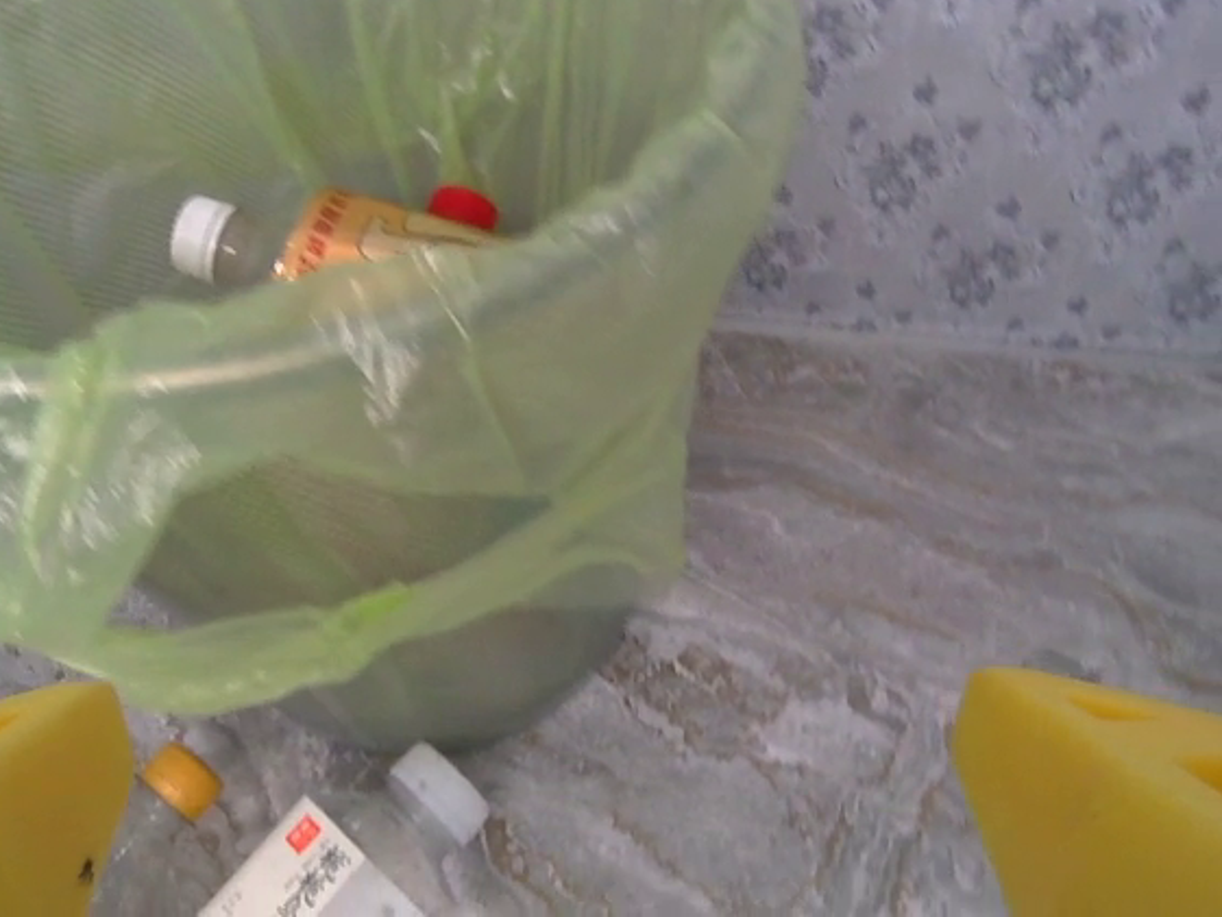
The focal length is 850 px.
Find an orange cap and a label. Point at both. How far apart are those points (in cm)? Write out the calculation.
Orange cap: pixel (184, 780), depth ≈ 32.5 cm
Label: pixel (308, 872), depth ≈ 29.7 cm
Difference across the image ≈ 5.9 cm
Depth difference = 32.5 − 29.7 = 2.8 cm
Distance = √(difference across the image² + depth difference²) = √(5.9² + 2.8²) = 6.5 cm
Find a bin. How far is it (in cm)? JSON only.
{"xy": [390, 480], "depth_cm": 15.7}
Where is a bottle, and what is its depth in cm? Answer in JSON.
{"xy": [160, 874], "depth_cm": 34.5}
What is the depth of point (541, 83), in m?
0.332
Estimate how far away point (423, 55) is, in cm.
34.2
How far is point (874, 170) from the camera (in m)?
0.440
